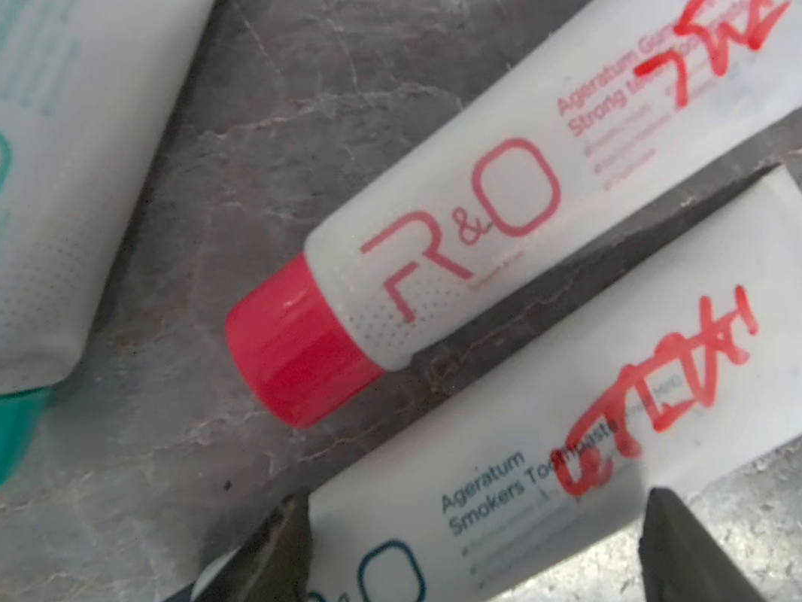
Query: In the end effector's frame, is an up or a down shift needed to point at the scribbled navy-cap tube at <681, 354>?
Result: Move the gripper up.
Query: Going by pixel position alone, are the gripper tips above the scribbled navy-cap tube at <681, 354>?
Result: No.
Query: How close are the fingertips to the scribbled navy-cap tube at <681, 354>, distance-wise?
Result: 5.4 cm away.
